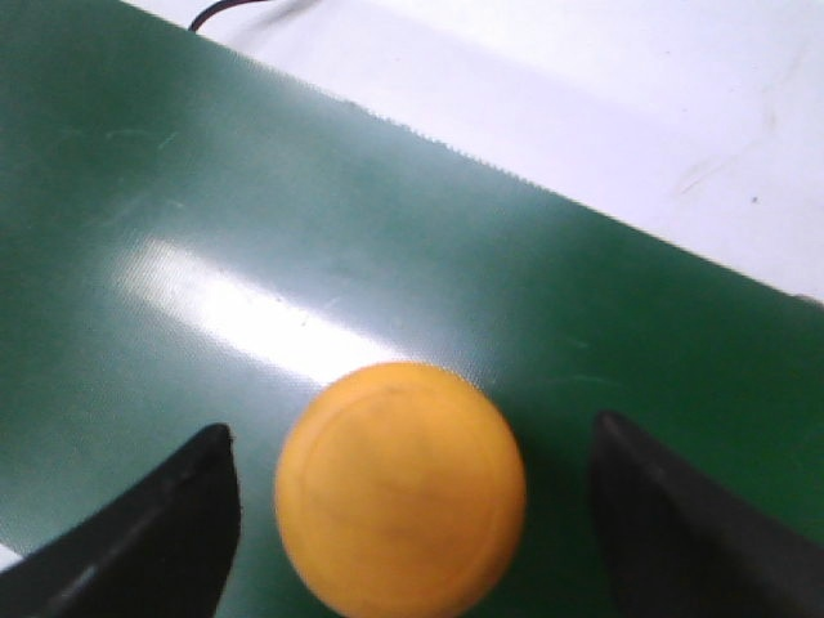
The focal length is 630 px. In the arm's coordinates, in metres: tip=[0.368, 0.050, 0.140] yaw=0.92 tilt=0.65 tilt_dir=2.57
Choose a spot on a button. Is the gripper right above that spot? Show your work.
Button: at (401, 486)
Going straight down, the gripper lands at: (420, 466)
Error right in the image ~ -0.003 m
Error up in the image ~ -0.003 m
Image right, in the arm's axes = (cos(yaw), sin(yaw)) = (cos(0.92), sin(0.92)) = (0.606, 0.796)
Image up, in the arm's axes = (-sin(yaw), cos(yaw)) = (-0.796, 0.606)
Move = error right * image right + error up * image up = -0.003 * (0.606, 0.796) + (-0.003) * (-0.796, 0.606) = (0.001, -0.004) m
Goal = tip + move = (0.368, 0.050) + (0.001, -0.004) = (0.369, 0.046) m
Distance to move = sqrt(0.001**2 + (-0.004)**2) = 0.004 m
Lined up (within 0.02 m)? 0.004 < 0.02, so yes
